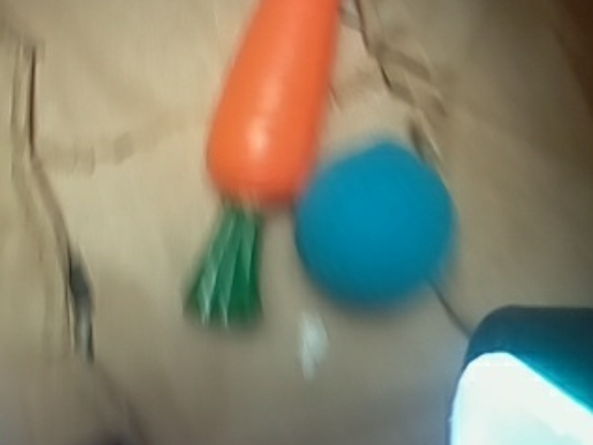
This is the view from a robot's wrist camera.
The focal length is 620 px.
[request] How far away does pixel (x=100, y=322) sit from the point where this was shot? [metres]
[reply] 0.173 m
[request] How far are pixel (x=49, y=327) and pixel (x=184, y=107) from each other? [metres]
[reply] 0.075 m
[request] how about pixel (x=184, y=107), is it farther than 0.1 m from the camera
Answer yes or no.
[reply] Yes
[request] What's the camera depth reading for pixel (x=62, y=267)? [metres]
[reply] 0.172 m
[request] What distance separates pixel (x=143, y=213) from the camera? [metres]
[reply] 0.177 m
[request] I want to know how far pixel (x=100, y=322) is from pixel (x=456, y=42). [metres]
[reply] 0.134 m
